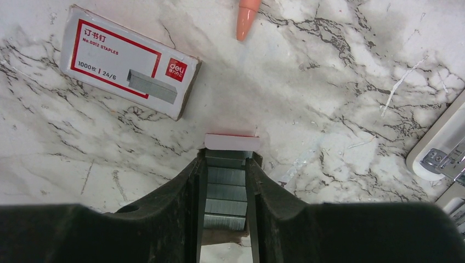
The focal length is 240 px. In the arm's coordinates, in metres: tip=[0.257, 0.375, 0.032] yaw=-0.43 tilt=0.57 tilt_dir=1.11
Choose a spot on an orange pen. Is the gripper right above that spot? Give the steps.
Orange pen: at (244, 26)
Spot straight below the gripper: (225, 162)
Error right in the image ≈ 0.012 m
Error up in the image ≈ 0.079 m
Image right, in the arm's axes = (cos(yaw), sin(yaw)) = (cos(-0.43), sin(-0.43)) = (0.909, -0.417)
Image up, in the arm's axes = (-sin(yaw), cos(yaw)) = (0.417, 0.909)
Move = error right · image right + error up · image up = 0.012 · (0.909, -0.417) + 0.079 · (0.417, 0.909) = (0.044, 0.067) m
Target = tip + move = (0.257, 0.375) + (0.044, 0.067) = (0.301, 0.442) m
Distance to move = √(0.044² + 0.067²) = 0.080 m
Lined up (within 0.02 m)? 0.080 ≥ 0.02, so no
